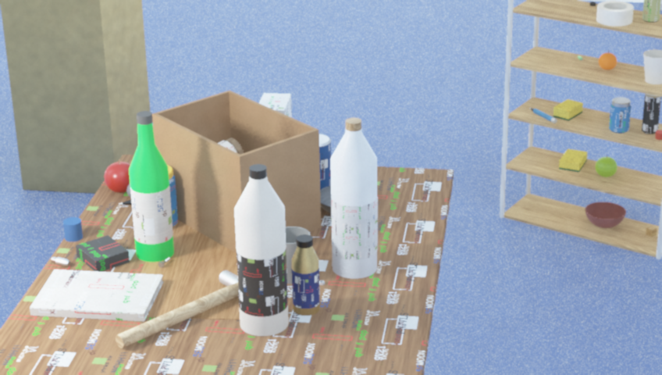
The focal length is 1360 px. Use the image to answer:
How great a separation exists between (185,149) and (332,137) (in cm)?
272.1

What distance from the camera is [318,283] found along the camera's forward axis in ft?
8.186

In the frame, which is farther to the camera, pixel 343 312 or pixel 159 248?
pixel 159 248

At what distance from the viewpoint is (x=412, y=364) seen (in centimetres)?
235.2

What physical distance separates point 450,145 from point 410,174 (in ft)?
7.665

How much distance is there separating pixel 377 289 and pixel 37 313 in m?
0.637

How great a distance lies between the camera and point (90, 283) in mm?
2592

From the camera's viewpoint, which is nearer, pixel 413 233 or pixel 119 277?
pixel 119 277

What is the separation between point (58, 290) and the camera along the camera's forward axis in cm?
257.2

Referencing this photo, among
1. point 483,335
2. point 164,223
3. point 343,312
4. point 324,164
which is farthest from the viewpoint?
point 483,335

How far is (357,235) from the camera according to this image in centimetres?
259.3

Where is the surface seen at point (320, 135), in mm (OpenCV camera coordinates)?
(-23, -113, 2964)

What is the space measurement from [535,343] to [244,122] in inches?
58.84

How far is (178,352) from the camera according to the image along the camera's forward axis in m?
2.398

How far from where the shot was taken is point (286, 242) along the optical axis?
8.713 feet

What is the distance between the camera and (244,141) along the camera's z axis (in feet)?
9.653

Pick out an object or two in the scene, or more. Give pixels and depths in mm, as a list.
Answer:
- cylinder (72, 229): 2778 mm
- box (102, 254): 2681 mm

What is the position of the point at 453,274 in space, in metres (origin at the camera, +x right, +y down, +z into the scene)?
(0.399, 0.283, 4.426)
